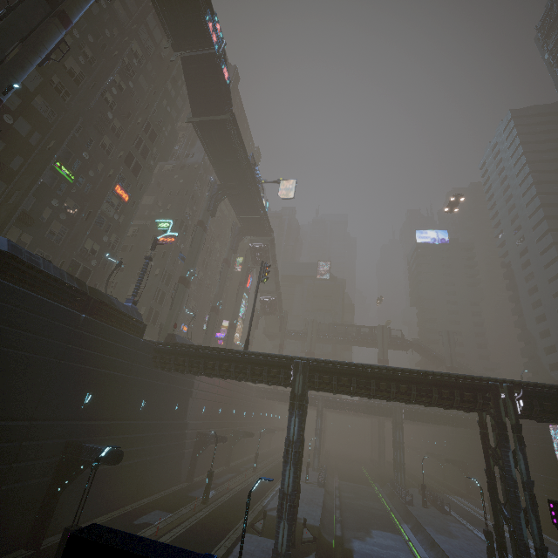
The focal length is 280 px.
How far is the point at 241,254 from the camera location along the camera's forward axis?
76312 millimetres

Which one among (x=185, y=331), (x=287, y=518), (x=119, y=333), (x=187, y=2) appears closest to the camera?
(x=287, y=518)

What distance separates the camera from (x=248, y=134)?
245 ft

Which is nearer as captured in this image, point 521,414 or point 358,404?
point 521,414

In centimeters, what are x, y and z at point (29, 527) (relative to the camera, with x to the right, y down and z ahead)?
(-1337, 1327, 1493)

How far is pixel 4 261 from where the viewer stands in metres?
13.7

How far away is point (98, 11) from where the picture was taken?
28344mm

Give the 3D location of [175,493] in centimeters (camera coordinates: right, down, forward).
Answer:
(-980, 2031, 2647)

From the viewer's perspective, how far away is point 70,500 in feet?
56.4

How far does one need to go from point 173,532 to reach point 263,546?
612 centimetres

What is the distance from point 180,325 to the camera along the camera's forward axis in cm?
4822

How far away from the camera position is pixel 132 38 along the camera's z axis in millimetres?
32781

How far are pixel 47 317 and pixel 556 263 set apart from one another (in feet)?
238

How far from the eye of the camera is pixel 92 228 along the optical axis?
94.7 ft

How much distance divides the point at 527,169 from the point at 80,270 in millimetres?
83243

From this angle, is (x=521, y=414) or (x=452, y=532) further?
(x=452, y=532)

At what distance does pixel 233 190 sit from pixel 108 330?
30.2m

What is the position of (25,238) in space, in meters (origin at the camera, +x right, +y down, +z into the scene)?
(-20.79, -3.33, 22.91)

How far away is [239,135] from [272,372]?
29425 mm

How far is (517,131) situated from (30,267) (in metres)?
91.2

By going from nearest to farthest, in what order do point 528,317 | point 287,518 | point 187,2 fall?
point 287,518, point 187,2, point 528,317

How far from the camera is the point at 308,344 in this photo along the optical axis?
221 ft

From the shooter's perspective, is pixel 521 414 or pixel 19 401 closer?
pixel 19 401
